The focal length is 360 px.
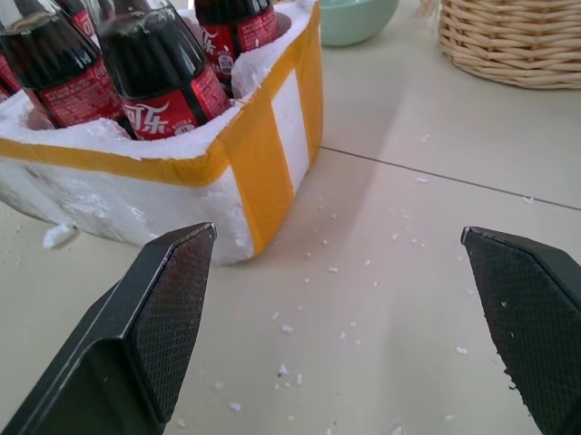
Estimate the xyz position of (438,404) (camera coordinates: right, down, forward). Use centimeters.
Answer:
(6.9, 8.5, 16.0)

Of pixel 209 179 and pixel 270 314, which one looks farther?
pixel 270 314

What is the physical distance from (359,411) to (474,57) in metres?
0.30

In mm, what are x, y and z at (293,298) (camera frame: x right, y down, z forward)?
(4, 49, 212)

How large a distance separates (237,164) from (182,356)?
0.349ft

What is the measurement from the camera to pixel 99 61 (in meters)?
0.20

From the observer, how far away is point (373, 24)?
1.231 feet

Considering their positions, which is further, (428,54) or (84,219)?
(428,54)

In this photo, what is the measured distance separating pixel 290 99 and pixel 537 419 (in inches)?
7.17

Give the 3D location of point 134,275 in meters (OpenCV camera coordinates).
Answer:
(-0.029, 0.011, 0.068)

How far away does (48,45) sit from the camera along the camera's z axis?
179 millimetres

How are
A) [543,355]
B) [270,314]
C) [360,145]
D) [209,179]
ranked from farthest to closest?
[360,145], [270,314], [209,179], [543,355]

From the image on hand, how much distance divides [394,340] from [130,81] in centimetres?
17.7

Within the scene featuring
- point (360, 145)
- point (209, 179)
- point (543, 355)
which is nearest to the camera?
point (543, 355)

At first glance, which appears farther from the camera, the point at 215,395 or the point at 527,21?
the point at 527,21

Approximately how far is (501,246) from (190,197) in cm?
12.7

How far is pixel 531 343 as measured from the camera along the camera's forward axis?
7.1 centimetres

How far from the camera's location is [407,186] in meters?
0.25

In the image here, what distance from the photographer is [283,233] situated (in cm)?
24.3

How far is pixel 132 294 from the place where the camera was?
6.3cm

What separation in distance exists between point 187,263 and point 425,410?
13.8 centimetres

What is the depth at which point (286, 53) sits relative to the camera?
19.6 cm

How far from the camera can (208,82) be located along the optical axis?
167 mm
